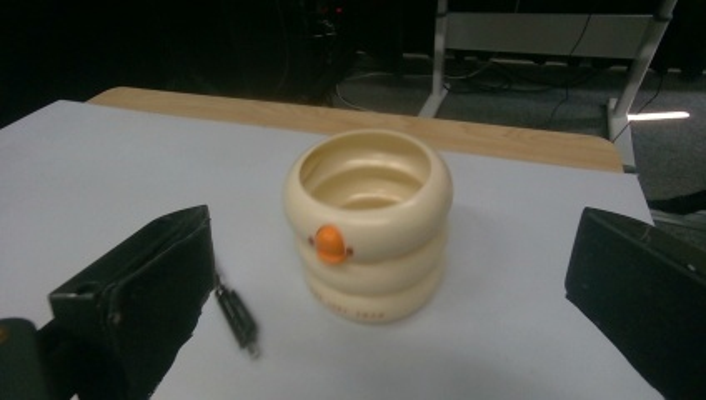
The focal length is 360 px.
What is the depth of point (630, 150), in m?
1.28
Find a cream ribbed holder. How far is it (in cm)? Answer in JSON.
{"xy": [368, 187], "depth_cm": 26.4}
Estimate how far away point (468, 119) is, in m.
1.61
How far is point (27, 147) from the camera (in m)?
0.48
